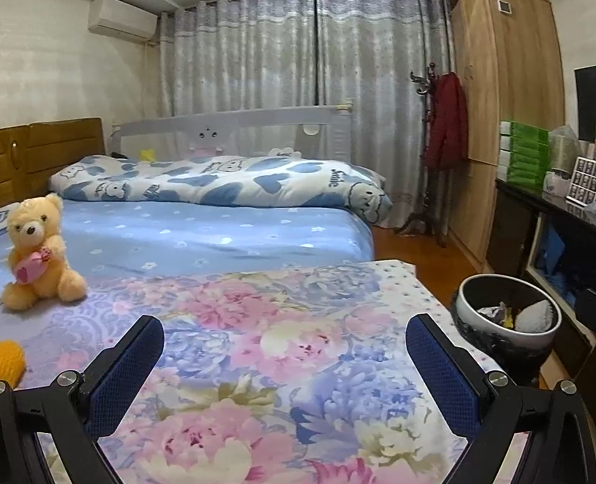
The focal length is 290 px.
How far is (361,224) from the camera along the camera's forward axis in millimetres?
1051

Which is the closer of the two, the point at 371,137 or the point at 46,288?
the point at 46,288

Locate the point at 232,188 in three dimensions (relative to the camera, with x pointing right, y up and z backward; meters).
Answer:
(-0.279, 0.229, -1.231)

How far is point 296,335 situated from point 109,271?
1.792 ft

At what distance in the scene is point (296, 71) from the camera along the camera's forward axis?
2.214 m

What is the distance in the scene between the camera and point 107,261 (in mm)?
704

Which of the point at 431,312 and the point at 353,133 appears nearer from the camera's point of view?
the point at 431,312

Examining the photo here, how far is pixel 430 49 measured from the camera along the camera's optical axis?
191.3cm

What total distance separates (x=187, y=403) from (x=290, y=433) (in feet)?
0.389

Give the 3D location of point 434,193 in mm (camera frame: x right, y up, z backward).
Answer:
(1185, 411, -2328)

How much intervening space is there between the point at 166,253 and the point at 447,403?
2.632 ft

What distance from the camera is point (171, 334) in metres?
0.383

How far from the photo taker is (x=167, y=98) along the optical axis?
249.4 centimetres

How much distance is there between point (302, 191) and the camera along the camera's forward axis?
44.92 inches

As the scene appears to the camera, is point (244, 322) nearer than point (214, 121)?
Yes

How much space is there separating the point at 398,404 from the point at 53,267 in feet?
1.952

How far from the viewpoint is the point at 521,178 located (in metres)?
1.295

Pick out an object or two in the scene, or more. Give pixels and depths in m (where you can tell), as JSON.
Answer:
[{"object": "round trash bin", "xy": [507, 323]}, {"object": "floral quilt", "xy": [249, 373], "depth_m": 0.329}, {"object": "yellow foam net", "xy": [2, 361]}, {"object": "teddy bear", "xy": [39, 249], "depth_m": 0.383}, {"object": "dark cluttered cabinet", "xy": [583, 234]}]
